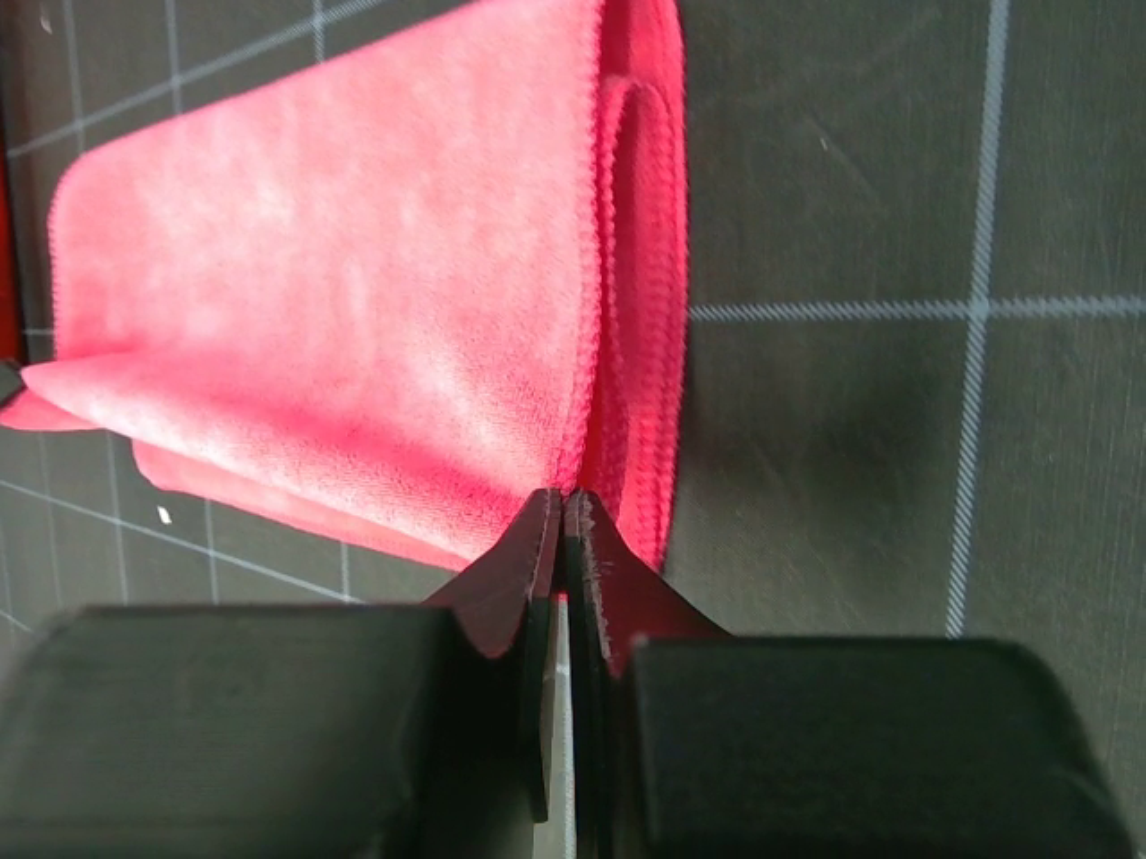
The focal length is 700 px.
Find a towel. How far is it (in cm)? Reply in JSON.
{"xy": [367, 294], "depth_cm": 22.0}
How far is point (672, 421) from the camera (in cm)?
17.8
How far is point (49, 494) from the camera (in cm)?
45.5
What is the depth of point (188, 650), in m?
0.033
